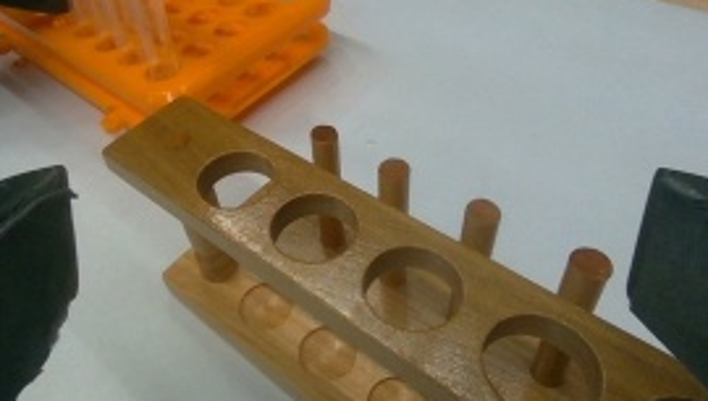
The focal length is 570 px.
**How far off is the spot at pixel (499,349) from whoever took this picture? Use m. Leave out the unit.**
0.20

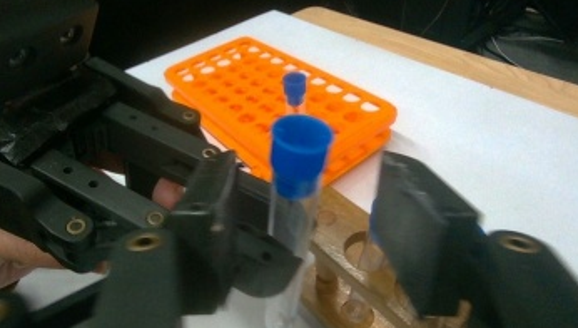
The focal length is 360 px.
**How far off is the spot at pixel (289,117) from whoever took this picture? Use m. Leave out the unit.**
0.10

